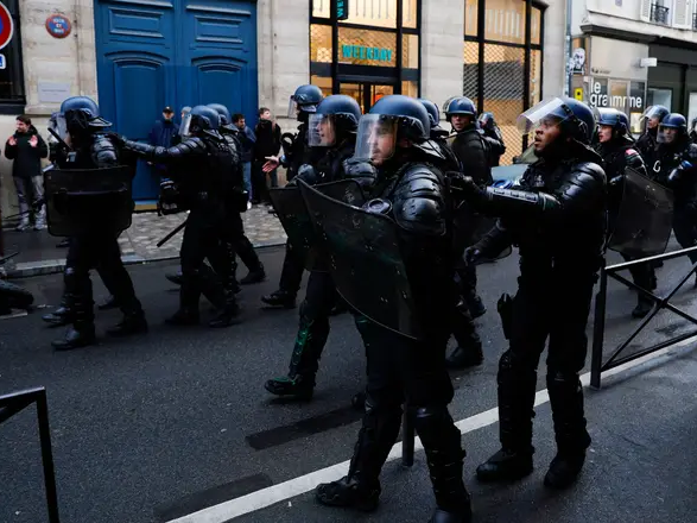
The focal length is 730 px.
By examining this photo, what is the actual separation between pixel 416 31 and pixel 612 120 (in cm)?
1078

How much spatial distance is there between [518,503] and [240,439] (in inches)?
61.8

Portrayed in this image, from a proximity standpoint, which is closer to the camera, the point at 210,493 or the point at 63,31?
the point at 210,493

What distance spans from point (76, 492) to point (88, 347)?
8.04ft

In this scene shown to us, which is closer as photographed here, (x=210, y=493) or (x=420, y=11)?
(x=210, y=493)

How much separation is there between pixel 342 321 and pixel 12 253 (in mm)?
4892

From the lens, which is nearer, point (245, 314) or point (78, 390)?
point (78, 390)

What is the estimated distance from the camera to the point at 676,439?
401 centimetres

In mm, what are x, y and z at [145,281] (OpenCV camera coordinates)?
(-2266, 218, 8092)

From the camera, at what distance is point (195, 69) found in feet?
44.3

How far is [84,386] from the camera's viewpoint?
485 cm

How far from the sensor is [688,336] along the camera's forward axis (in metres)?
5.56

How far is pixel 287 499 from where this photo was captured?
3351mm

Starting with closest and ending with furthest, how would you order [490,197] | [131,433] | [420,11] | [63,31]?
[490,197] < [131,433] < [63,31] < [420,11]

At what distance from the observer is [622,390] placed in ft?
15.6

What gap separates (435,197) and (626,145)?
176 inches

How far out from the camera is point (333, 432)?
13.6ft

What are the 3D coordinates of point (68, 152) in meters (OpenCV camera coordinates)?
(-2.25, -0.87, 5.81)

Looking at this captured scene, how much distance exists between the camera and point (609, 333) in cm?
618

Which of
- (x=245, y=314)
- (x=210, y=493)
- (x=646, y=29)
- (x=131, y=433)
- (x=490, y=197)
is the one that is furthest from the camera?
(x=646, y=29)

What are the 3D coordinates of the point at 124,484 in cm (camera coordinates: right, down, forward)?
(-108, 108, 350)

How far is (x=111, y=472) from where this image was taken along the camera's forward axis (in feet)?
11.9

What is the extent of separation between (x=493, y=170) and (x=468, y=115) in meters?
5.00
